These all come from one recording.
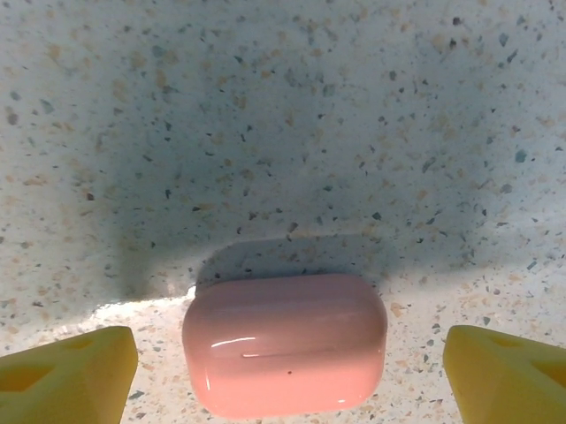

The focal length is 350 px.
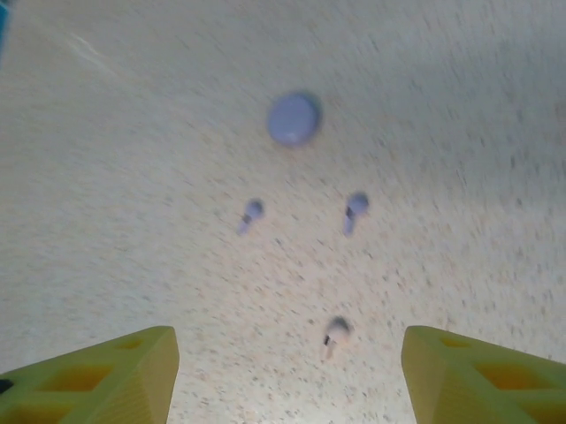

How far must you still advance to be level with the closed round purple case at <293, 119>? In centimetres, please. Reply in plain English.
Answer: Looks like 24.8 cm.
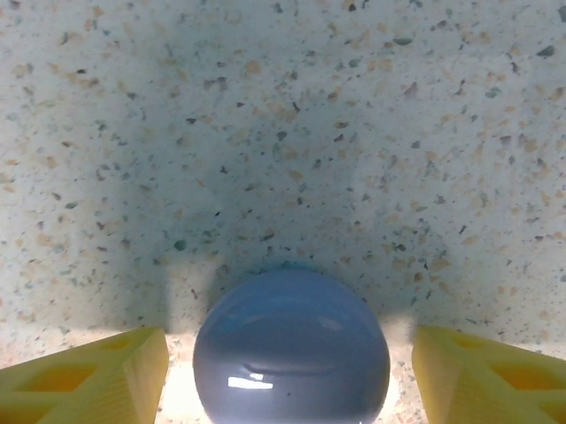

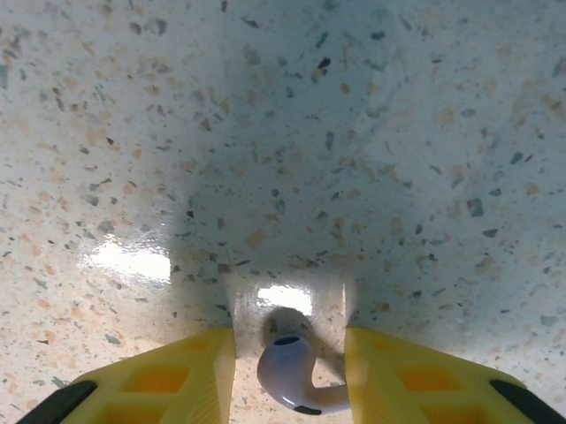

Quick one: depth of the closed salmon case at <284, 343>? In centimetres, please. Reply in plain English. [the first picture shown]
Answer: Around 9.7 cm.
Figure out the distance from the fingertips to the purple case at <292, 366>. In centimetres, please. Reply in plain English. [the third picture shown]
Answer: The fingertips are 1.5 cm from the purple case at <292, 366>.
